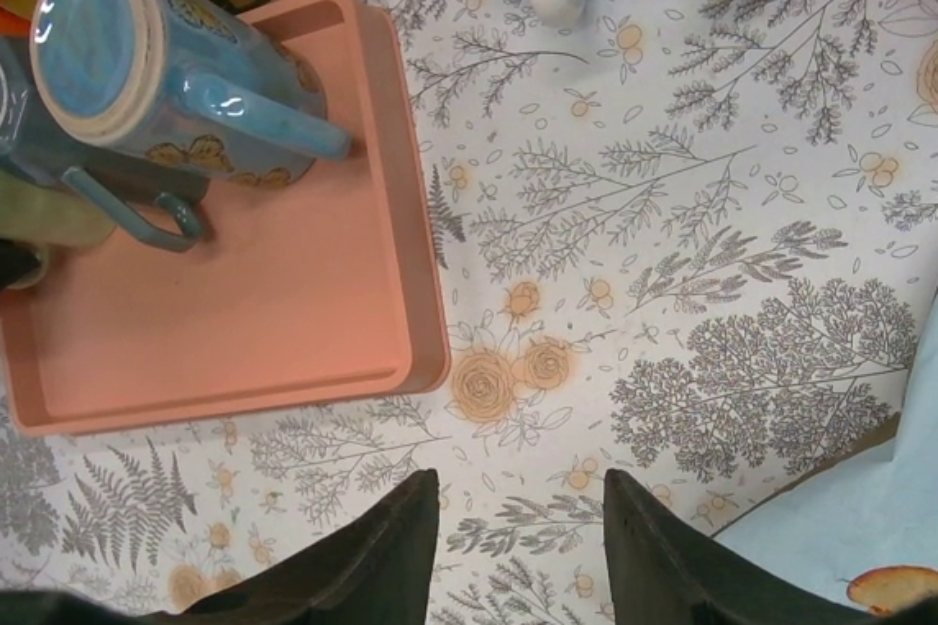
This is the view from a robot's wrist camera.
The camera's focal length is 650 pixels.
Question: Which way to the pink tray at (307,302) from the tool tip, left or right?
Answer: Left.

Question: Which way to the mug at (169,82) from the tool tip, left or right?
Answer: Left.

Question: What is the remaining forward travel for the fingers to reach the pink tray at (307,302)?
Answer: 22 cm.

